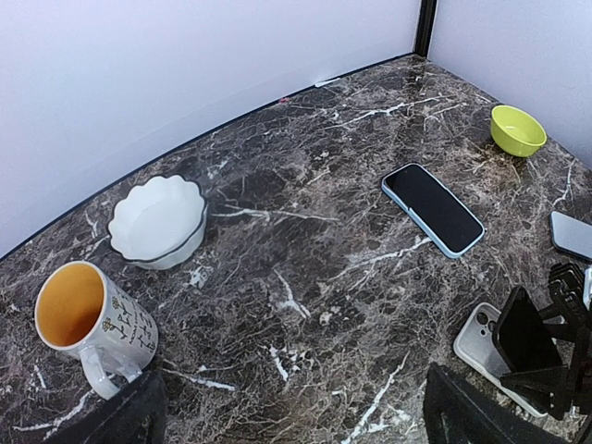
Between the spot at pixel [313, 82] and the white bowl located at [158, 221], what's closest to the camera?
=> The white bowl located at [158, 221]
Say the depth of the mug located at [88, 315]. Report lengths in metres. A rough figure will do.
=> Around 0.28 m
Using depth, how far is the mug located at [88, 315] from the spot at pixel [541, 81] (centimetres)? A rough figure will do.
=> Around 91 cm
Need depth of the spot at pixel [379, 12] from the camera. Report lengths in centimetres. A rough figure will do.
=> Around 59 cm
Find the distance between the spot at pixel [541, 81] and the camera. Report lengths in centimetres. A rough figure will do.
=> Around 50 cm
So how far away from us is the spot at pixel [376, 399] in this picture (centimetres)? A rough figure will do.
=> Around 28 cm
